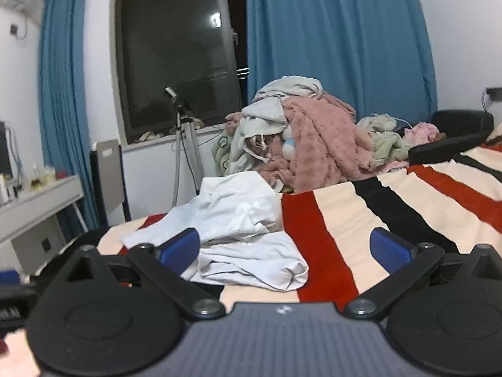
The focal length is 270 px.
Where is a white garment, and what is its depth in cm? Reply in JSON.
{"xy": [289, 86], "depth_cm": 142.1}
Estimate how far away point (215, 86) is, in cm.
182.8
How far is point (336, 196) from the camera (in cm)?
70.6
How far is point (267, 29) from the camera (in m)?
1.626
